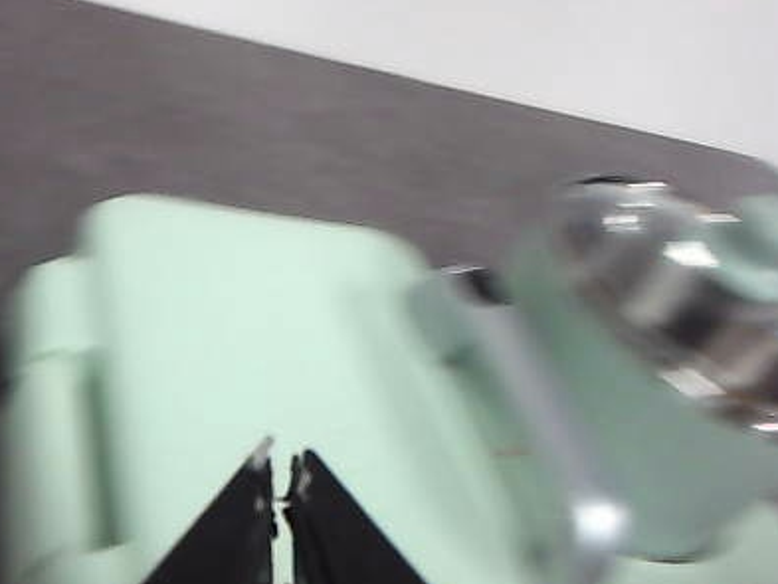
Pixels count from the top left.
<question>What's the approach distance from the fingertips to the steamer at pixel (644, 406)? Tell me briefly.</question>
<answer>Around 20 centimeters forward.</answer>
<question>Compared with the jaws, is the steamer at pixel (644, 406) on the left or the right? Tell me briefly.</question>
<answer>My answer: right.</answer>
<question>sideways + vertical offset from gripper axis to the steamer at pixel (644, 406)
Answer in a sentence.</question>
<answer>Move the gripper 14 centimeters right and 10 centimeters down.</answer>
